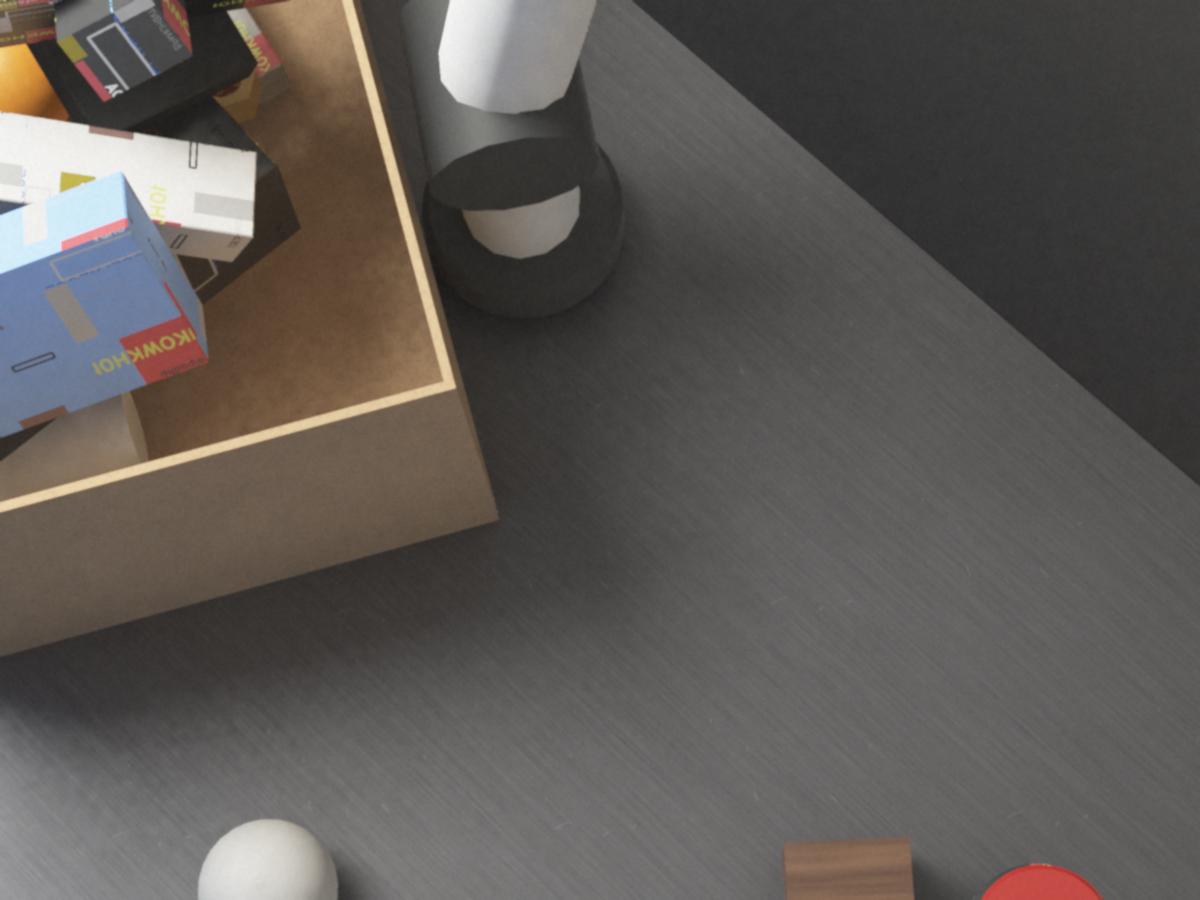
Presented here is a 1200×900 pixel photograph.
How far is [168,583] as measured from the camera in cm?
126.0

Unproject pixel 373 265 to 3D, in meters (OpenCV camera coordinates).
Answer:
(-0.119, -0.097, 1.350)

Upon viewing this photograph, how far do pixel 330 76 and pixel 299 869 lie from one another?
43.7 cm

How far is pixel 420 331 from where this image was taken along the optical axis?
1.34m

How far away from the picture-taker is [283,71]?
1.36m

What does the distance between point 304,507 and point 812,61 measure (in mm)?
964

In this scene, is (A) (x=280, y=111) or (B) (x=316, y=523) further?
(A) (x=280, y=111)

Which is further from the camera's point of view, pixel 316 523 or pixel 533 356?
pixel 533 356

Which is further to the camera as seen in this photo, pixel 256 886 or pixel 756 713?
pixel 756 713

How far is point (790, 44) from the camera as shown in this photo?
205.9 cm

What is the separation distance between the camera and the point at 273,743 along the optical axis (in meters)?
1.28

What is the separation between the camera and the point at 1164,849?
1.25 meters

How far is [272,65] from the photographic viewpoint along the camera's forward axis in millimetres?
1352

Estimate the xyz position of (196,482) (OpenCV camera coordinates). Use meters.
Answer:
(-0.178, 0.014, 1.126)

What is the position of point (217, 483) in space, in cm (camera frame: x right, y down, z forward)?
(-17.0, 1.5, 113.5)

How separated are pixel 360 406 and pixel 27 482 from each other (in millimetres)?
251

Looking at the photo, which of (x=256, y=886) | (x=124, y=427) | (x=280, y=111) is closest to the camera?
(x=256, y=886)

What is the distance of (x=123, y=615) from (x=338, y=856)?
0.538 ft

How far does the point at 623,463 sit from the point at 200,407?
0.22m

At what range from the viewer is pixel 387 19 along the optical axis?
1394 millimetres

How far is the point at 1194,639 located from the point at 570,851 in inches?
12.91

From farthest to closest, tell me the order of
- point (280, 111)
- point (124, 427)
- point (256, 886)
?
1. point (280, 111)
2. point (124, 427)
3. point (256, 886)

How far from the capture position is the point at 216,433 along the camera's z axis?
4.357 ft
